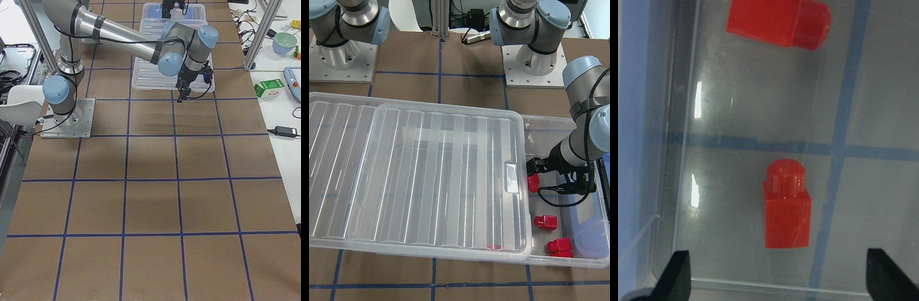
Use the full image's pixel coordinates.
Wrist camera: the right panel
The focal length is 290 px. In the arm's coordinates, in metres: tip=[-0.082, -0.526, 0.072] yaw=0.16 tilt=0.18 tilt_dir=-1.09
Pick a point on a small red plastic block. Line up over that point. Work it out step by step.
Small red plastic block: pixel (787, 214)
Going straight down, the gripper lands at: (769, 222)
Offset right in the image ≈ 0.011 m
Offset up in the image ≈ 0.005 m
Image right, in the arm's axes = (cos(yaw), sin(yaw)) = (cos(0.16), sin(0.16)) = (0.987, 0.159)
Image up, in the arm's axes = (-sin(yaw), cos(yaw)) = (-0.159, 0.987)
Move = offset right * image right + offset up * image up = 0.011 * (0.987, 0.159) + 0.005 * (-0.159, 0.987) = (0.010, 0.007) m
New position = tip + move = (-0.082, -0.526) + (0.010, 0.007) = (-0.072, -0.519) m
Length of the move = sqrt(0.010^2 + 0.007^2) = 0.012 m
Lined up already (within 0.02 m)? 0.012 < 0.02, so yes
